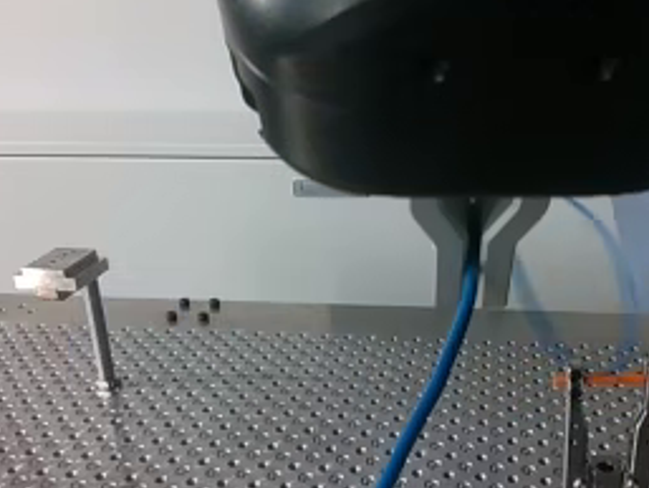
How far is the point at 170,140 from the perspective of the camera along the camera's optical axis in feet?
4.055

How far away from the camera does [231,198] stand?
120.9cm

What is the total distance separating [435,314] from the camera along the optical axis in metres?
0.691

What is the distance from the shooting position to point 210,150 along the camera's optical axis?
1198mm

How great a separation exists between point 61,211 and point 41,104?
0.313m

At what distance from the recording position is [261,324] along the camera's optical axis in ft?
2.287

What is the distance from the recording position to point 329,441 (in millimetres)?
520

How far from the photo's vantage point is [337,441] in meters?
0.519

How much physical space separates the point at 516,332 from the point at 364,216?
54.8 cm

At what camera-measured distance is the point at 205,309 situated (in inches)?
28.95

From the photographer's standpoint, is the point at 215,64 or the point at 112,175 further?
the point at 215,64

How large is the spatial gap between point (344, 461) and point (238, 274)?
0.768 m

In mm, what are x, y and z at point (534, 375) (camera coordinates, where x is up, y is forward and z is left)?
(-102, 579, -162)

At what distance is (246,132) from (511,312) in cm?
68.3

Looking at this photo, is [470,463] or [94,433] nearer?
[470,463]

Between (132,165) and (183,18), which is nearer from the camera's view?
(132,165)

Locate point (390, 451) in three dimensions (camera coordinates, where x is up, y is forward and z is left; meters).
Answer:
(-0.138, 0.505, -0.043)

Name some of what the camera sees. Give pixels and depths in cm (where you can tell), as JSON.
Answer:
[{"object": "flat-topped post", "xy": [97, 327], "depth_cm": 59.5}, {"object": "forked post", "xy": [609, 441], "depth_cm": 49.2}, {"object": "blue cable", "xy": [440, 365]}]
